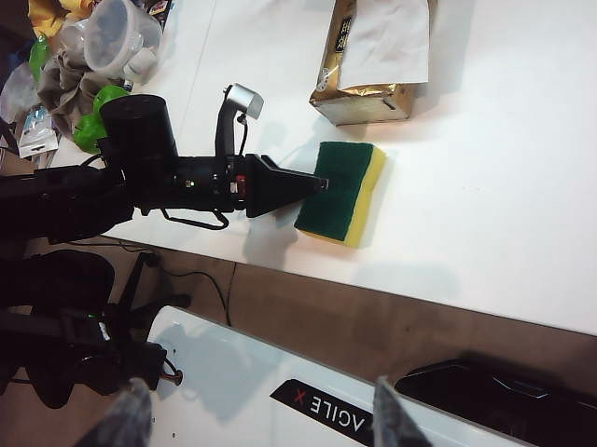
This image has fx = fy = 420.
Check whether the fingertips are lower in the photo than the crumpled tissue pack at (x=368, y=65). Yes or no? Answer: Yes.
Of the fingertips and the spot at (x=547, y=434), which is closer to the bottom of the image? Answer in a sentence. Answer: The spot at (x=547, y=434) is closer to the bottom edge than the fingertips.
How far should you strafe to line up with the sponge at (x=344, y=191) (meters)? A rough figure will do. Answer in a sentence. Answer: Lining my fingers up with the sponge at (x=344, y=191) takes a sideways move of 0.04 m right.
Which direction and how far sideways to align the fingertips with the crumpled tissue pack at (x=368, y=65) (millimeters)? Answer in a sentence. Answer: The left/right displacement of the crumpled tissue pack at (x=368, y=65) relative to the tool tip is 64 mm right.
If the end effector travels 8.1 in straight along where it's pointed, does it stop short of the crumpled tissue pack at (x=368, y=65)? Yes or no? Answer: yes
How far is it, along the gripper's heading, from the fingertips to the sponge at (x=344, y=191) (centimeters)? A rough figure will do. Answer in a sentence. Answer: Along the tool axis, the sponge at (x=344, y=191) sits beyond the tool tip by 32 cm.
